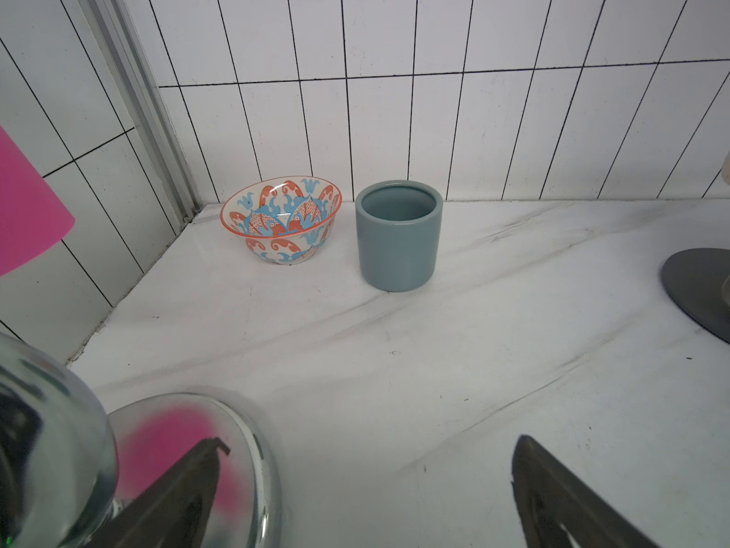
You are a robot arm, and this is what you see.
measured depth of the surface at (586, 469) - 177 mm
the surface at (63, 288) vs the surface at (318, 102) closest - the surface at (63, 288)
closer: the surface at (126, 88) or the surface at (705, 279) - the surface at (705, 279)
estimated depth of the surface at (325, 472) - 177 mm
